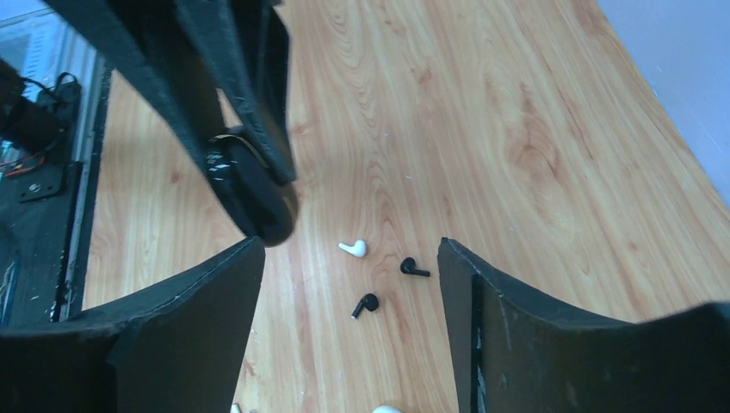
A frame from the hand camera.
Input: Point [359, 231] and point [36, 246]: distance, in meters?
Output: 0.425 meters
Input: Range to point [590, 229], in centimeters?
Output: 37.3 centimeters
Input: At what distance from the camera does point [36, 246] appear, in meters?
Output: 0.475 meters
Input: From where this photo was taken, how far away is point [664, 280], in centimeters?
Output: 34.4 centimeters
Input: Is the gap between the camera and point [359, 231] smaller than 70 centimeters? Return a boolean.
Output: True
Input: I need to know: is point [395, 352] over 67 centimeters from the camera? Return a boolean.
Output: False
